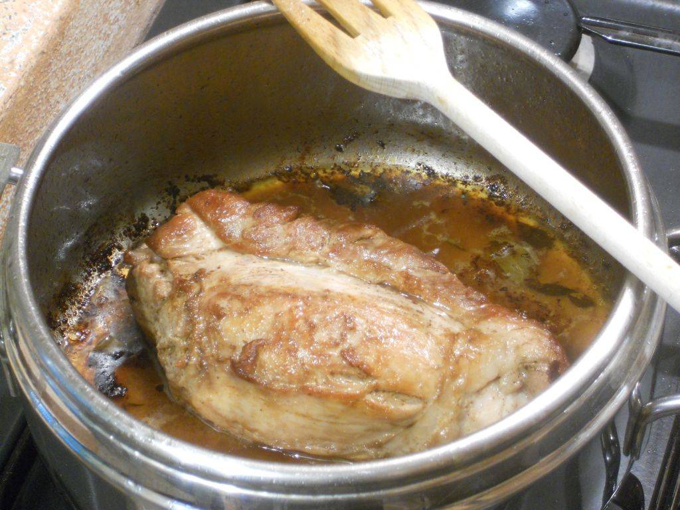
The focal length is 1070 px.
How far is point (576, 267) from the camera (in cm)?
50.9
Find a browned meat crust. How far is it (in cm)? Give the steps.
Pixel: (327, 333)
Endpoints: (130, 278), (544, 387)
Size in the image = √((544 − 130)² + (387 − 278)²) = 428 px
True size ≈ 17.0 cm
Depth = focal length × true size / size in the image = 1070 × 17.0 / 428 = 42.5 cm
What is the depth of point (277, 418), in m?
0.420
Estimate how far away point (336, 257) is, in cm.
45.3
